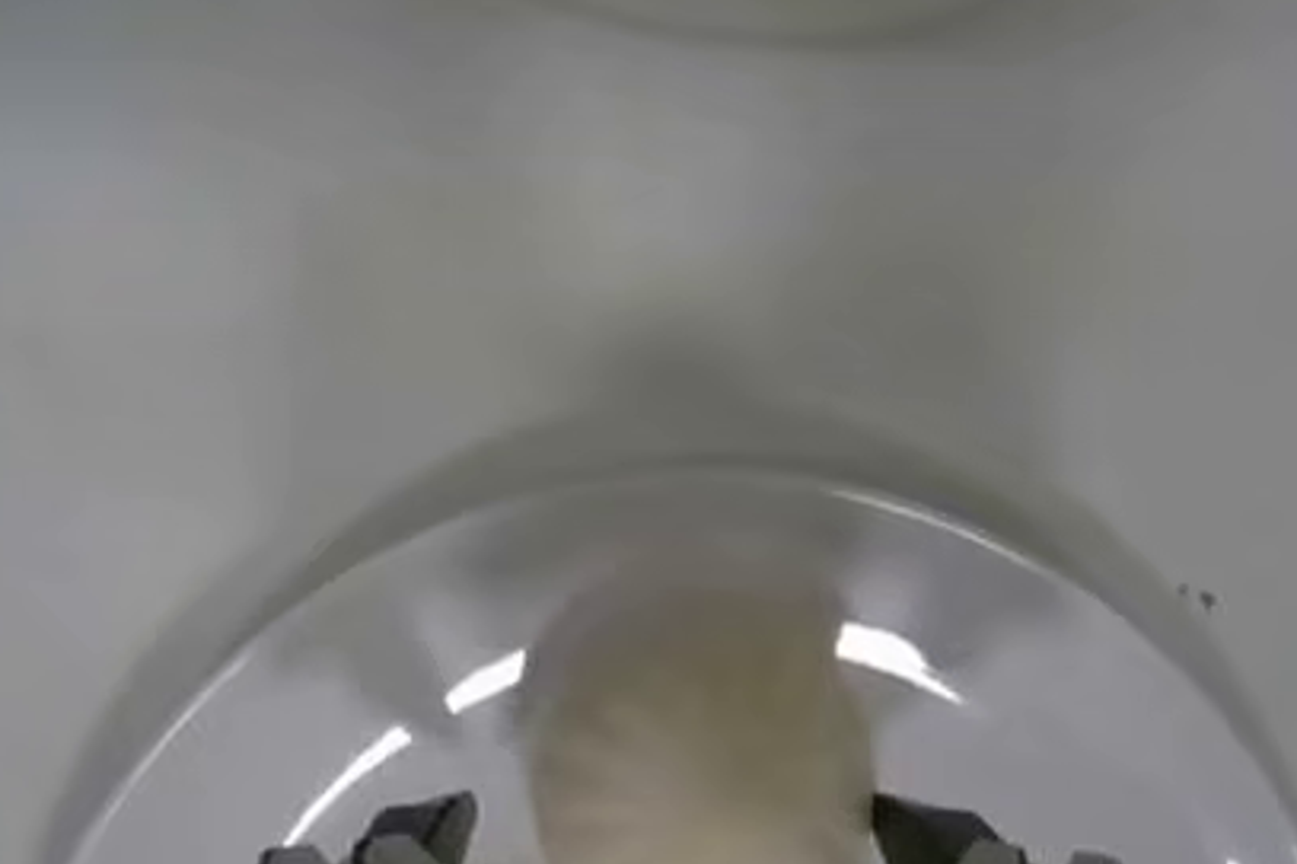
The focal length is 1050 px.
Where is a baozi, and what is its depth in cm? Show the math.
Position in the image: (689, 744)
Opposite edges: (517, 741), (871, 741)
Apparent span = 871 − 517 = 354 px
True span ≈ 8.4 cm
Distance = focal length × true span / apparent span = 1050 × 8.4 / 354 = 24.9 cm
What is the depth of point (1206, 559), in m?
0.268
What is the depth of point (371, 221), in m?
0.252
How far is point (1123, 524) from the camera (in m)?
0.266
